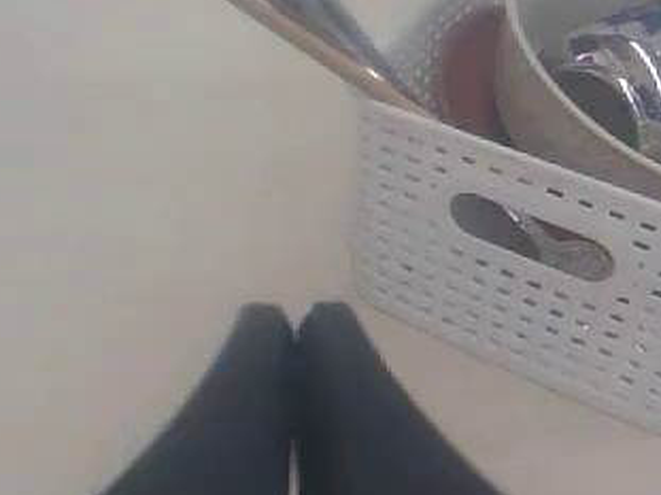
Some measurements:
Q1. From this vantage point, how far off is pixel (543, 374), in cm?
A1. The depth is 38.0 centimeters.

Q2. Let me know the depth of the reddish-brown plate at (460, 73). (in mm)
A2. Looks like 370 millimeters.

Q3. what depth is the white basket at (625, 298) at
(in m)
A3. 0.333 meters or so.

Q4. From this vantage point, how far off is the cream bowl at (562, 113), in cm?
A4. About 32.1 centimeters from the camera.

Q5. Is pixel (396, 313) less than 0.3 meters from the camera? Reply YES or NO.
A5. NO

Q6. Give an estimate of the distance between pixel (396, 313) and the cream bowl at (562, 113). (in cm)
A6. Around 11.4 centimeters, point to point.

